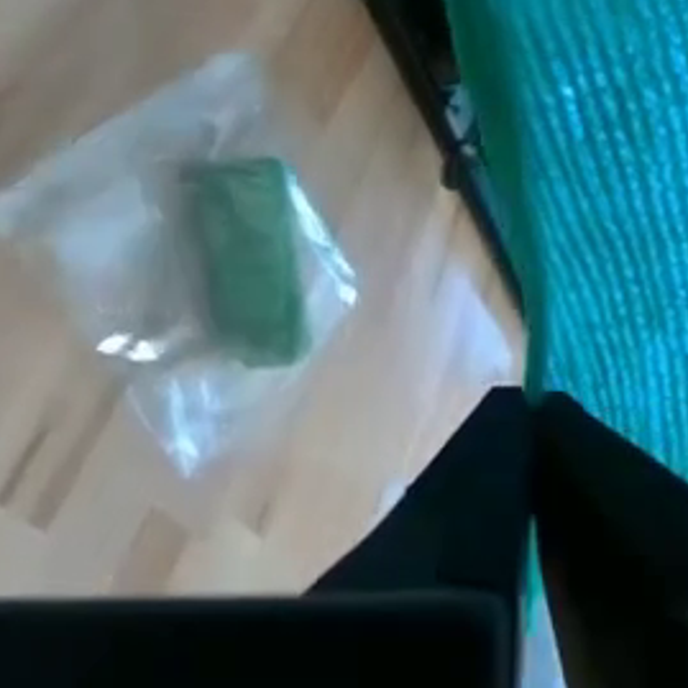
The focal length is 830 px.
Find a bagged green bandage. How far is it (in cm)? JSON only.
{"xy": [239, 190], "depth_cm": 39.3}
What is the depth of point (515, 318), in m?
0.794
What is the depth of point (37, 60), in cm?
32.9
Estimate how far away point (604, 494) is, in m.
0.075
